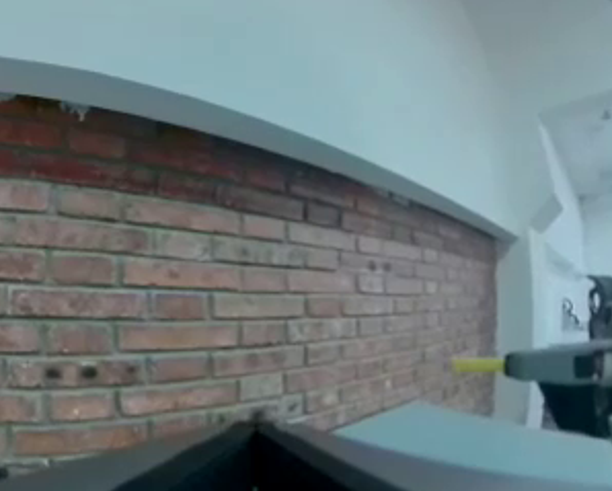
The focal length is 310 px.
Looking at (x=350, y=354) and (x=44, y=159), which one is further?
(x=350, y=354)

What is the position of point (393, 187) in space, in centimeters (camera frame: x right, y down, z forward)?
(24.8, -16.4, 89.2)

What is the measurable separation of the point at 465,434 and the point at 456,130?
1.014 metres

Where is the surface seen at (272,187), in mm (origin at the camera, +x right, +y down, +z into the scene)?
(-74, -131, 701)

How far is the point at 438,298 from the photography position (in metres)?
1.143

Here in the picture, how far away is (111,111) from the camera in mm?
487

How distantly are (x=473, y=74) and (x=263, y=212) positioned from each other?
4.932 feet

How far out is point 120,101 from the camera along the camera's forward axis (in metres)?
0.434

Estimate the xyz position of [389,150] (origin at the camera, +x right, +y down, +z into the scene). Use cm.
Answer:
(21.2, -23.8, 78.6)

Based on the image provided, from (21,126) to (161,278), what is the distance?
36.7cm

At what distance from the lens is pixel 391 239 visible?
978mm

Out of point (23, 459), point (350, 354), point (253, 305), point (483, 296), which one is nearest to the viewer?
point (23, 459)

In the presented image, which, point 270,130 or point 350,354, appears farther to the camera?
point 350,354

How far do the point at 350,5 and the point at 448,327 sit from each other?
115.5cm

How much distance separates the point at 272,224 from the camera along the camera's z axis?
27.02 inches

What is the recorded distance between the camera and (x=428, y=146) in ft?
3.079

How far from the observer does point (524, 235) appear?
156.3 cm

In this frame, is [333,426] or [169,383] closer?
[169,383]

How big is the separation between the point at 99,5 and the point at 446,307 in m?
1.344

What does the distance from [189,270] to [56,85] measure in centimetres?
38.7

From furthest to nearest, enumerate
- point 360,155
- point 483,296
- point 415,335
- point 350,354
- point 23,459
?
point 483,296 → point 415,335 → point 350,354 → point 360,155 → point 23,459

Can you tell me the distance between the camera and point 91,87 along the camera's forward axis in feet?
1.264

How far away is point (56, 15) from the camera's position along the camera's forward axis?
32.2 centimetres
